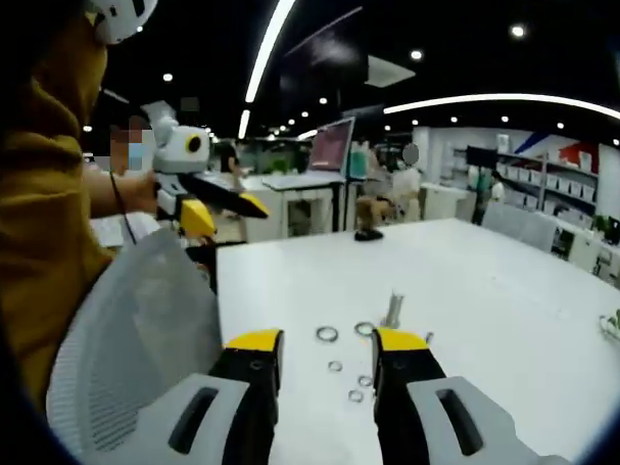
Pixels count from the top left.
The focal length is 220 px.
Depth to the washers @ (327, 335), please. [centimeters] approx. 29.0 cm
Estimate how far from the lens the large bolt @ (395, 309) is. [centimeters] approx. 28.0 cm
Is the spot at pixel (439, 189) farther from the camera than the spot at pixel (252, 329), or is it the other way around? the spot at pixel (439, 189)
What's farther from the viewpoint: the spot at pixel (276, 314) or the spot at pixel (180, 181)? the spot at pixel (276, 314)
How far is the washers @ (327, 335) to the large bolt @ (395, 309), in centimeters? approx. 10.6 cm
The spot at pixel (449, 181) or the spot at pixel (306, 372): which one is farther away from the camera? the spot at pixel (449, 181)
